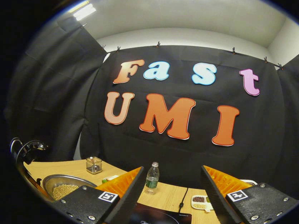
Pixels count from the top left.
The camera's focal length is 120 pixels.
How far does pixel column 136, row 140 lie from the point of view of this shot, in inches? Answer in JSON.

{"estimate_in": 33.0}

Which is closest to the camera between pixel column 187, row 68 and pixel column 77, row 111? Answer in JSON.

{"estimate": "pixel column 187, row 68"}

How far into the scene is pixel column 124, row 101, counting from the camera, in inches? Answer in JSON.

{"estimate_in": 37.8}

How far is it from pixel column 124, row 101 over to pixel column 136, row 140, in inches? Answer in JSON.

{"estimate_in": 14.5}

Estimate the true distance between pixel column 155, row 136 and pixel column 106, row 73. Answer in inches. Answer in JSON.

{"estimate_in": 35.6}

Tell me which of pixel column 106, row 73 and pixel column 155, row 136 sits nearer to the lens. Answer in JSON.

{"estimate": "pixel column 155, row 136"}

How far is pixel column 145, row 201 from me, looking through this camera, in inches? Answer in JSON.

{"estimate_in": 15.8}

